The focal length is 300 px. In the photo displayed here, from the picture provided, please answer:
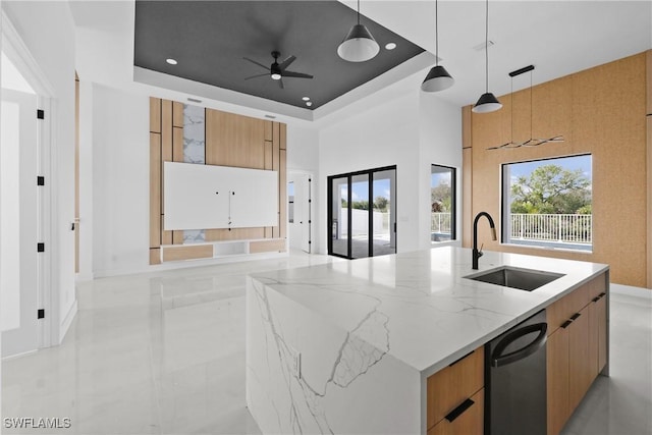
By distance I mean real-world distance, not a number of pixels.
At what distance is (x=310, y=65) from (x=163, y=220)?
4140 millimetres

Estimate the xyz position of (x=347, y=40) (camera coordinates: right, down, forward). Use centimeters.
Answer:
(17, -135, 228)

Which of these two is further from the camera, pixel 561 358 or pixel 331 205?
pixel 331 205

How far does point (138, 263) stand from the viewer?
5.79 metres

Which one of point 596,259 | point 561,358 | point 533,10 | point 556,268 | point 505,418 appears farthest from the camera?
point 596,259

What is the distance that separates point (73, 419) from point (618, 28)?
6528 mm

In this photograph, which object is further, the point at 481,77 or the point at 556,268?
the point at 481,77

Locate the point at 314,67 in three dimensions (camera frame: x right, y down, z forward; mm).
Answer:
(-206, -2629, 5246)

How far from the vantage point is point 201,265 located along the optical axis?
645 cm

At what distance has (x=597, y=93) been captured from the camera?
4656 mm

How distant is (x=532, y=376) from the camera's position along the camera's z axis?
1.27 metres

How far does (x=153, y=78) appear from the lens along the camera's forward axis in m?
5.42

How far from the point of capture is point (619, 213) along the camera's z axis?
4.47m

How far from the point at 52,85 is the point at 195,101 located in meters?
3.68

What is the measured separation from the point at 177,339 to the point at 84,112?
15.8 feet

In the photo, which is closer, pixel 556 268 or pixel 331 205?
pixel 556 268

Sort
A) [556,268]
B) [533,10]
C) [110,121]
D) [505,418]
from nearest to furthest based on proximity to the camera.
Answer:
1. [505,418]
2. [556,268]
3. [533,10]
4. [110,121]

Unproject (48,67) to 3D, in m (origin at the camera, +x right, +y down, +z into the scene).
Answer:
(-2.38, -1.29, 2.57)

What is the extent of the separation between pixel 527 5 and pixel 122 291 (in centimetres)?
638

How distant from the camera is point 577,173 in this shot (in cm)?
554

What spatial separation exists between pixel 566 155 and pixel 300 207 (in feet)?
20.3

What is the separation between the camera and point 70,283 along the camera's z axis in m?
3.36

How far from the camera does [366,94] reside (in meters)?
5.94
